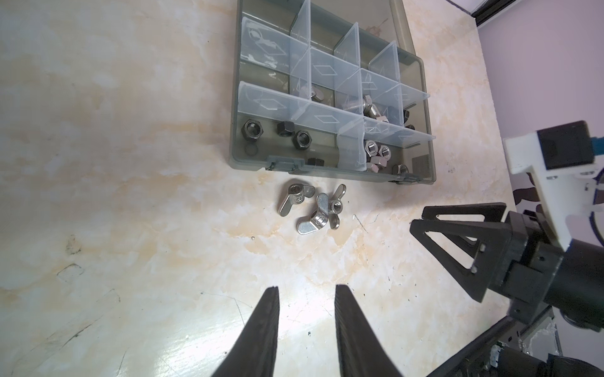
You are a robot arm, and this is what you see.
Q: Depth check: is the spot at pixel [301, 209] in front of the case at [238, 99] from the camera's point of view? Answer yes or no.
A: No.
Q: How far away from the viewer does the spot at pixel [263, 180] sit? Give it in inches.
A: Approx. 9.6in.
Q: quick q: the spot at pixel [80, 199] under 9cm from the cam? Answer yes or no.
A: No.
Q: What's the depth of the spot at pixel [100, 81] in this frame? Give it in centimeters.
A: Approx. 18.8cm.
